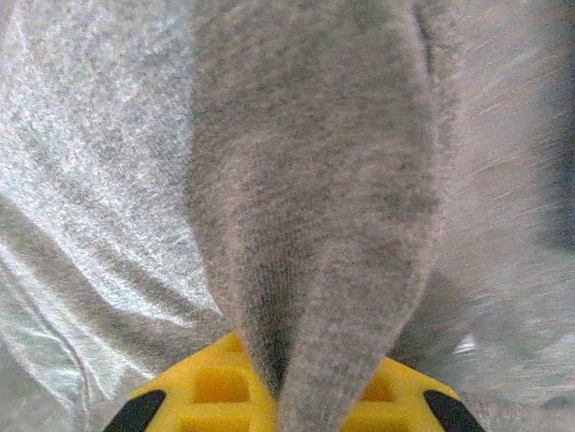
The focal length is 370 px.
[INFO] real distance the spot at (395, 47) to the spot at (479, 9): 4 cm
[INFO] measured depth of the spot at (112, 390): 21 cm
[INFO] depth to the spot at (479, 9): 16 cm
[INFO] the spot at (395, 47) distance from lens: 16 cm
[INFO] range to the spot at (67, 258): 20 cm
[INFO] the spot at (4, 200) z distance from camera: 20 cm
[INFO] camera range to the spot at (413, 323): 19 cm
